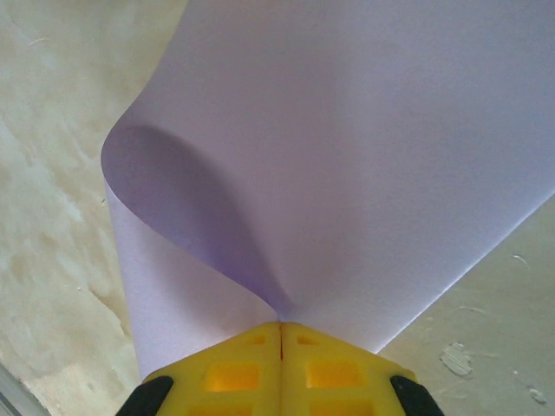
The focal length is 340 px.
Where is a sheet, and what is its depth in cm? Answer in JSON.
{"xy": [364, 156], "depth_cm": 8.1}
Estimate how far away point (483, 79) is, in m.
0.07
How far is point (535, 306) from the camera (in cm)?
7.1
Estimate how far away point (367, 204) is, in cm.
8.2
